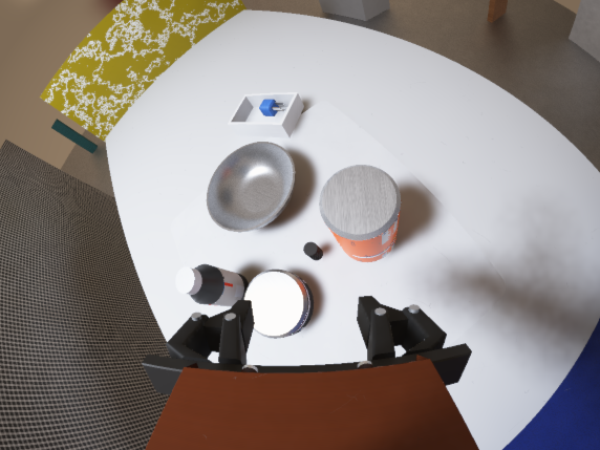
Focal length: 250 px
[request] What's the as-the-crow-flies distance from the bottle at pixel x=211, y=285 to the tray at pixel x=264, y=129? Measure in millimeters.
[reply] Approximately 269 millimeters.
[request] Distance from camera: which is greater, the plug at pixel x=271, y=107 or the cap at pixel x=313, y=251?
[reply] The plug.
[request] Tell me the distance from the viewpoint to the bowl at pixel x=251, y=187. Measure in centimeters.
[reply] Approximately 39.1 centimeters.
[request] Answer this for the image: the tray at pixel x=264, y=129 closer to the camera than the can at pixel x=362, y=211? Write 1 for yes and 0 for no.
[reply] 0
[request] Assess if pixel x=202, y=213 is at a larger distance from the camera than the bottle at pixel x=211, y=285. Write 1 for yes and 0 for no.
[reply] 1
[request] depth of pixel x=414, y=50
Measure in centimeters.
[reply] Approximately 39.6 centimeters.
